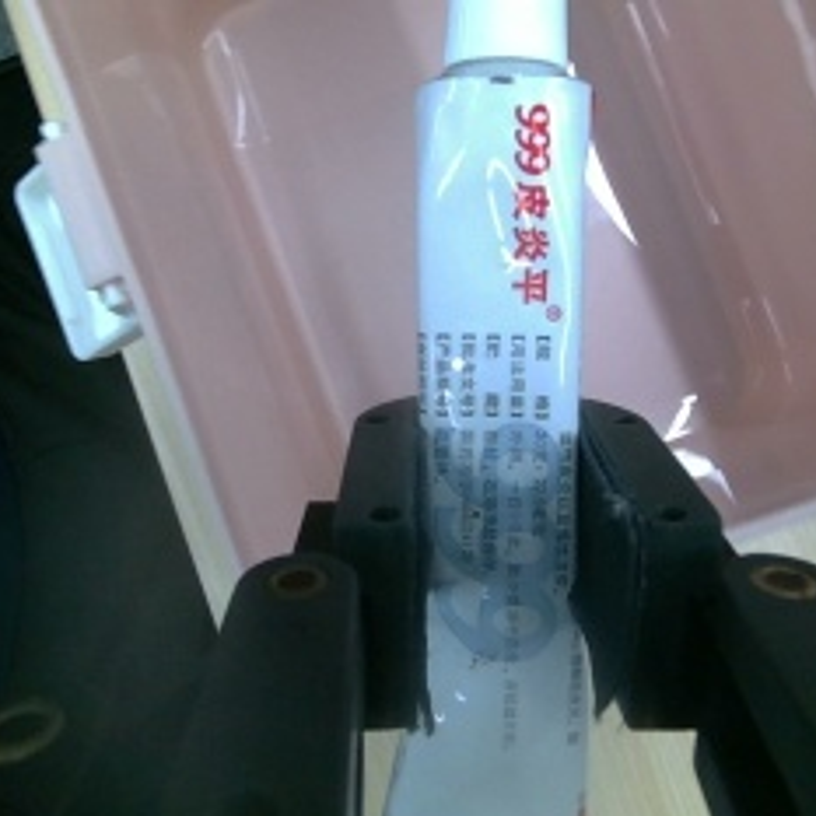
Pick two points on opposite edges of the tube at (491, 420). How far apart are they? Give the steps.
Actual size: about 2.0 cm
Edge pixels: (420, 417), (578, 425)
Apparent size = sqrt((578 - 420)^2 + (425 - 417)^2) = 158 px
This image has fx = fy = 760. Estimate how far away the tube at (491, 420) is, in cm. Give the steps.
Depth = focal length * actual size / apparent size = 760 * 2.0 / 158 = 9.6 cm
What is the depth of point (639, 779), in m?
0.276
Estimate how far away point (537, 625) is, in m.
0.097
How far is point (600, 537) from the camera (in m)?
0.087
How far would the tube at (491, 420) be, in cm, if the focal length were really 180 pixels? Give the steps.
Depth = focal length * actual size / apparent size = 180 * 2.0 / 158 = 2.3 cm
